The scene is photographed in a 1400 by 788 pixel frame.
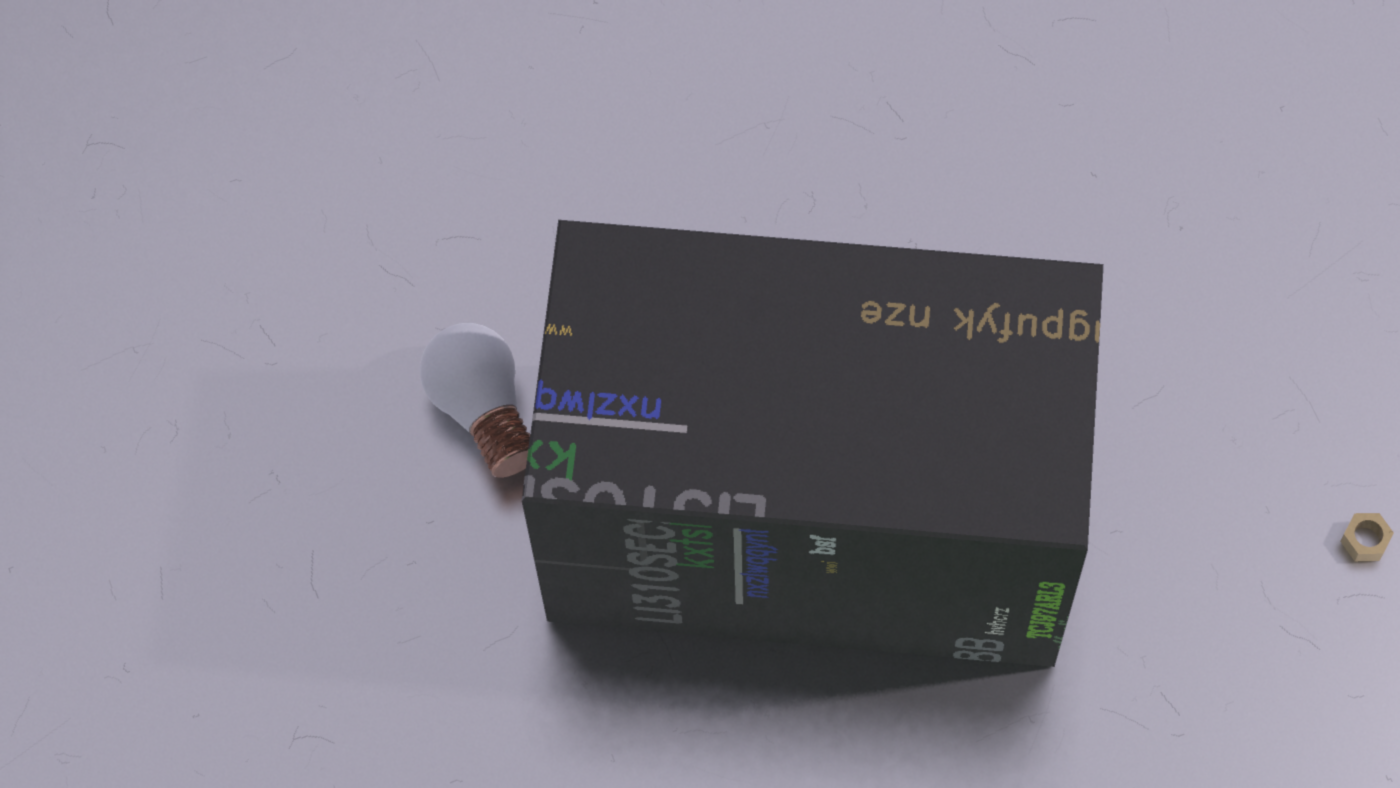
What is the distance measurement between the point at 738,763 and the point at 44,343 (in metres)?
0.189

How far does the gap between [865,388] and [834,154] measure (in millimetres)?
121

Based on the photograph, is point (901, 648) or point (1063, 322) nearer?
point (1063, 322)

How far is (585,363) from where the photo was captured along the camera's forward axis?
623 mm

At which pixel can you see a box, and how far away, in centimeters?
[813, 441], 61.6 centimeters

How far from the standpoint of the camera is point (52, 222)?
2.378 ft

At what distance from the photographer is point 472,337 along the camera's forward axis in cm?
68.9

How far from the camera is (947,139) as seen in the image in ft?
2.389

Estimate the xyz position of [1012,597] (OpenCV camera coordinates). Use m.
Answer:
(0.065, 0.042, 0.637)

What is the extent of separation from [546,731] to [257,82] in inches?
6.96

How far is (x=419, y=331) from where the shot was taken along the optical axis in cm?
71.2

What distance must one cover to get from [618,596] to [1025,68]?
0.170 meters

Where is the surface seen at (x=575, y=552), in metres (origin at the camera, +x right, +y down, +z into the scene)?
(-0.026, 0.033, 0.639)

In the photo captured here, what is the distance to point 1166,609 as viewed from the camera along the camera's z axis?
683mm

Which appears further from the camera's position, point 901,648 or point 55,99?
point 55,99

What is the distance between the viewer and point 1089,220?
2.360 ft

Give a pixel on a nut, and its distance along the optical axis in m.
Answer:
[1372,524], 0.686 m

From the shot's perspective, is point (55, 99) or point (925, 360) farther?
point (55, 99)

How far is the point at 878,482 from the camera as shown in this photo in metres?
0.612
